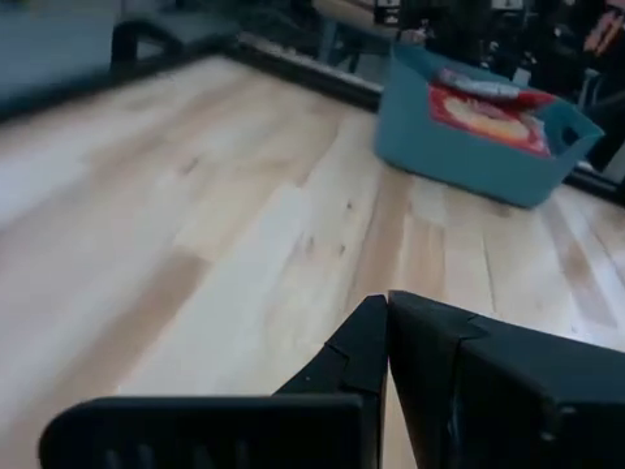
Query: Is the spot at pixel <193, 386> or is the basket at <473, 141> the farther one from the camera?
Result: The basket at <473, 141>.
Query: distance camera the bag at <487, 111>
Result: 522 mm.
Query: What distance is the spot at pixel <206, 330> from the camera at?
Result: 260 mm.
